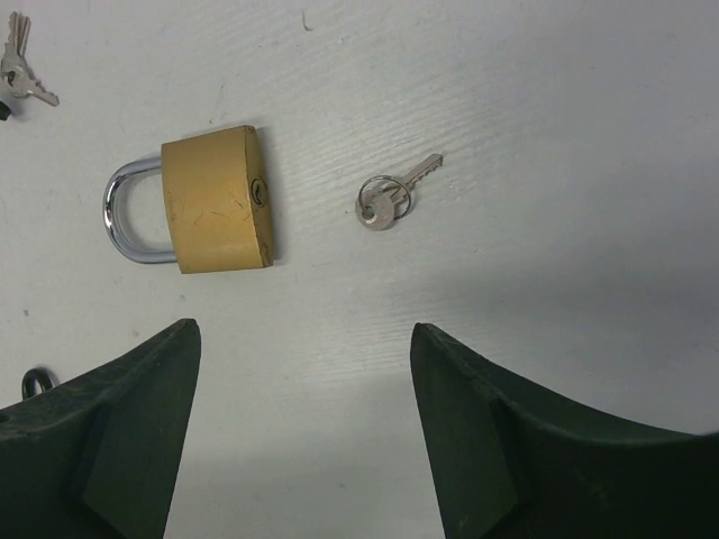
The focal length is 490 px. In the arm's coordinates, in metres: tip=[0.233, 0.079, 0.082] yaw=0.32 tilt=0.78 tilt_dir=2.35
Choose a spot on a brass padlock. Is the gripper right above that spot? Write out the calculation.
Brass padlock: pixel (209, 163)
Spot straight below the gripper: (377, 277)
Offset right in the picture ≈ -0.077 m
Offset up in the picture ≈ 0.052 m
Picture right, in the arm's axes = (cos(yaw), sin(yaw)) = (cos(0.32), sin(0.32)) = (0.949, 0.315)
Picture up, in the arm's axes = (-sin(yaw), cos(yaw)) = (-0.315, 0.949)
Move = offset right × picture right + offset up × picture up = -0.077 × (0.949, 0.315) + 0.052 × (-0.315, 0.949) = (-0.089, 0.025) m
New position = tip + move = (0.233, 0.079) + (-0.089, 0.025) = (0.144, 0.104) m
Distance to move = √((-0.089)² + 0.025²) = 0.092 m
Lined up (within 0.02 m)? 0.092 ≥ 0.02, so no
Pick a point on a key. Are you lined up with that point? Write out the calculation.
Key: pixel (24, 83)
Spot straight below the gripper: (377, 277)
Offset right in the picture ≈ -0.216 m
Offset up in the picture ≈ 0.100 m
Picture right, in the arm's axes = (cos(yaw), sin(yaw)) = (cos(0.32), sin(0.32)) = (0.949, 0.315)
Picture up, in the arm's axes = (-sin(yaw), cos(yaw)) = (-0.315, 0.949)
Move = offset right × picture right + offset up × picture up = -0.216 × (0.949, 0.315) + 0.100 × (-0.315, 0.949) = (-0.236, 0.027) m
New position = tip + move = (0.233, 0.079) + (-0.236, 0.027) = (-0.003, 0.106) m
Distance to move = √((-0.236)² + 0.027²) = 0.238 m
Lined up (within 0.02 m)? 0.238 ≥ 0.02, so no
